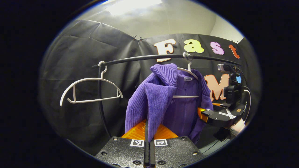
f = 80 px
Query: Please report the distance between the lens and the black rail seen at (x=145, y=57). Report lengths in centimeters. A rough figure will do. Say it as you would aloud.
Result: twenty-five centimetres
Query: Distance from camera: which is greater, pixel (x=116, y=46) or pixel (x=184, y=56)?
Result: pixel (x=116, y=46)
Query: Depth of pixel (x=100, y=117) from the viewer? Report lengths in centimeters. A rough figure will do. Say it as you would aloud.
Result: forty centimetres
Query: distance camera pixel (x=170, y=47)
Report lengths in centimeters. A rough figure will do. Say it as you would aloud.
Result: seventy centimetres
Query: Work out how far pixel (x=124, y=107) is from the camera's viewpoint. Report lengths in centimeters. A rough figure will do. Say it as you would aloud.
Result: sixty-one centimetres
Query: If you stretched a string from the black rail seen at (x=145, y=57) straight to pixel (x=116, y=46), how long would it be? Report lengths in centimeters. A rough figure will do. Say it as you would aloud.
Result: fifty-three centimetres
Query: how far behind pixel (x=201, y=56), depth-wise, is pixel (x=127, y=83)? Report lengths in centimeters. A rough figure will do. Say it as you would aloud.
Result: forty-three centimetres
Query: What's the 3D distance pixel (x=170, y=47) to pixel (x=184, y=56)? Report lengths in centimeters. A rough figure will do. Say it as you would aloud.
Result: fifty-nine centimetres
